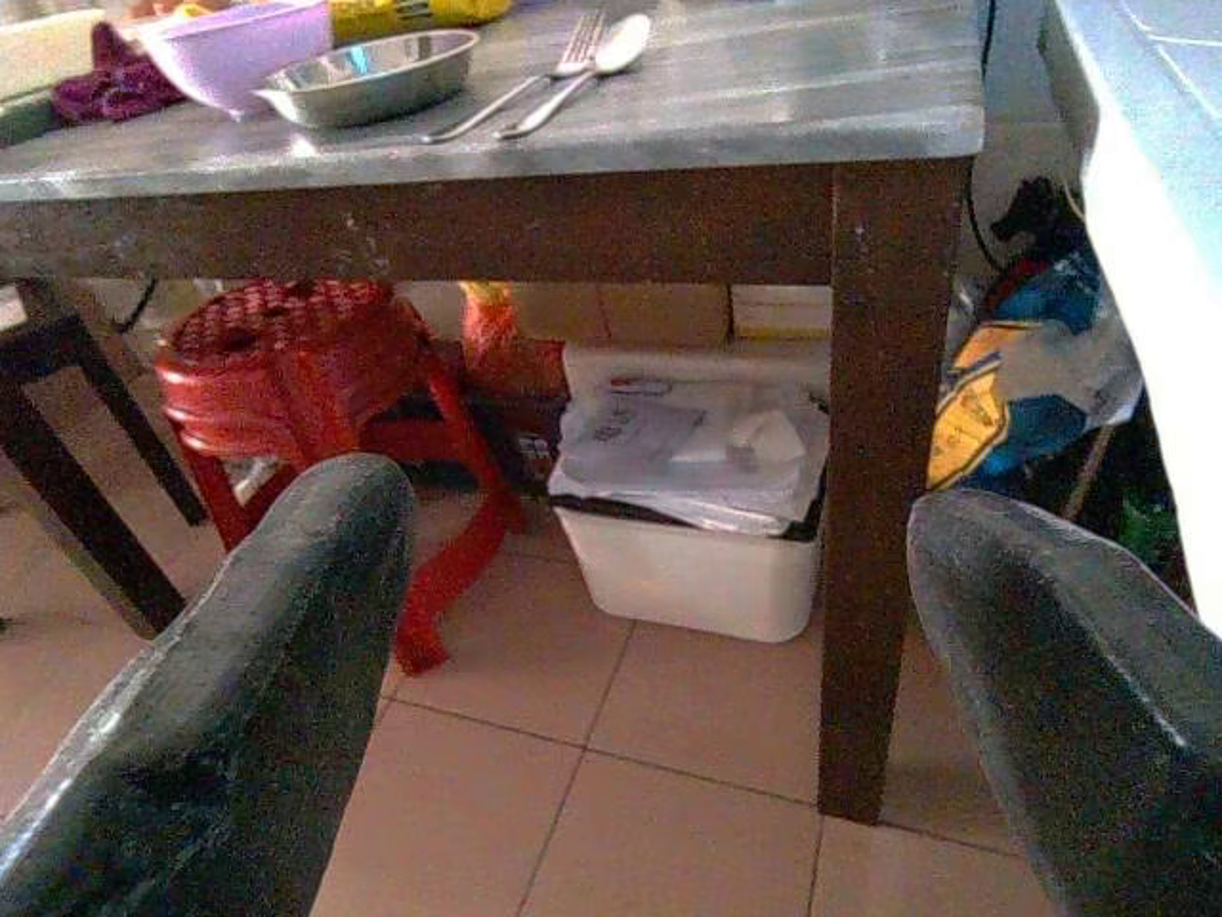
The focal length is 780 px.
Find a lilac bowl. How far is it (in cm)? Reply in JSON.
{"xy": [218, 56], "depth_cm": 55.6}
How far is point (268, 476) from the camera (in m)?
1.167
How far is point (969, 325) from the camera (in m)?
0.794
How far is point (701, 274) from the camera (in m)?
0.454
